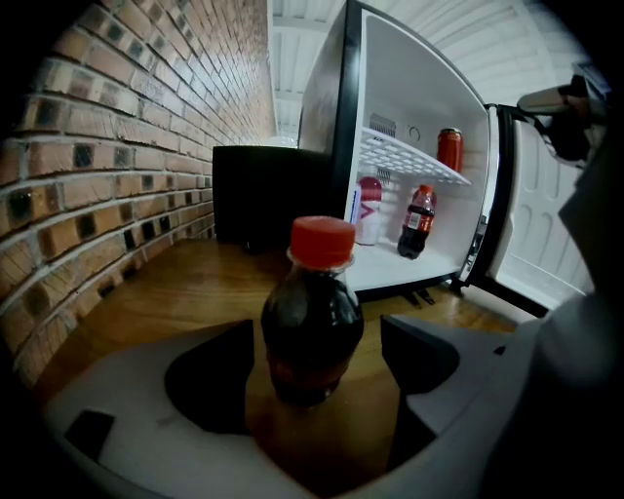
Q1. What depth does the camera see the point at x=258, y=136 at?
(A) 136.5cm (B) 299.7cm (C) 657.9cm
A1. (A)

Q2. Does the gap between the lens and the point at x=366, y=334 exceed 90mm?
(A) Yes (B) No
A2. (A)

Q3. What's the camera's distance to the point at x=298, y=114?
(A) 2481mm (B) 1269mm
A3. (A)

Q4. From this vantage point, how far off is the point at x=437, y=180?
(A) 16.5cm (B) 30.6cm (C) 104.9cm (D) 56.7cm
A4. (B)

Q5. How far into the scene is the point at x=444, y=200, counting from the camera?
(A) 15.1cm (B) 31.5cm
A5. (B)

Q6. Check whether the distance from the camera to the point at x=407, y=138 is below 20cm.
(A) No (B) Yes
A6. (A)

